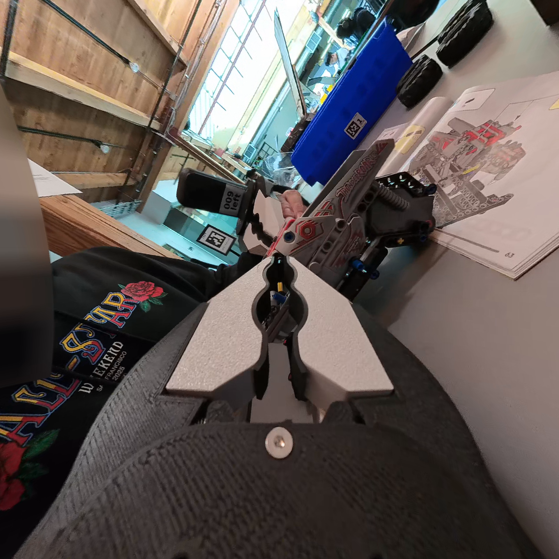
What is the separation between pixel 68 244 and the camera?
874 mm

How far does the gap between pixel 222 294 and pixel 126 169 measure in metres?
5.85

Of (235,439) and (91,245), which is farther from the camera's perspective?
(91,245)

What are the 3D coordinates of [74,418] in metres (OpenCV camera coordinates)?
(-0.209, 0.142, 0.240)

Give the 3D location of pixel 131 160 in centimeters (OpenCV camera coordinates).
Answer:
(-291.0, -234.4, 461.0)

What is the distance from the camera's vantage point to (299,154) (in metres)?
0.52

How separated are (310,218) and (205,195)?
0.644 ft

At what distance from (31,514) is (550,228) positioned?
40.8 centimetres

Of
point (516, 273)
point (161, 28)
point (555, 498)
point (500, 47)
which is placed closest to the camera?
point (555, 498)

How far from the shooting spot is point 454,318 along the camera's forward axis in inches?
4.93

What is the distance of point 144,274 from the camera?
404mm

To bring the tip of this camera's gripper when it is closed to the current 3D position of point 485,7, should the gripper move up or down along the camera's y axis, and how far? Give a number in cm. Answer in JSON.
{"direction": "up", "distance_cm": 31.0}

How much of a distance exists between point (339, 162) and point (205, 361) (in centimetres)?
56.8

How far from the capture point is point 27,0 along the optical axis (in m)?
2.11

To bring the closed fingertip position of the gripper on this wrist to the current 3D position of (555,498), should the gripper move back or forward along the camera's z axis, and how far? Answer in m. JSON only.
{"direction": "back", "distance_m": 0.083}

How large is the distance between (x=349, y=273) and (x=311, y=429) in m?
0.13

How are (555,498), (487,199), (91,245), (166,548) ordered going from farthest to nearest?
(91,245) > (487,199) > (555,498) > (166,548)

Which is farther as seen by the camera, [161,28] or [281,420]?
[161,28]

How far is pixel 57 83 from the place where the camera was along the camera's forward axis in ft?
8.13

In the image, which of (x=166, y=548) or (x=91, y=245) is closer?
(x=166, y=548)

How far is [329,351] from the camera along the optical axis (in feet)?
0.24

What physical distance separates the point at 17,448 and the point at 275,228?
299mm

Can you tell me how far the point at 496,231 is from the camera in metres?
0.13

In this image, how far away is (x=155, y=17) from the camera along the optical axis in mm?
3059

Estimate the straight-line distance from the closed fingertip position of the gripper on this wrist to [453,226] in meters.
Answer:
0.12

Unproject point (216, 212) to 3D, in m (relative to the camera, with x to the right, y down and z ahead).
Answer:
(-0.085, -0.090, 0.315)

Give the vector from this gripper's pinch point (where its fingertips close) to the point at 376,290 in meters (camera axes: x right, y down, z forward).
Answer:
(0.080, 0.023, 0.040)
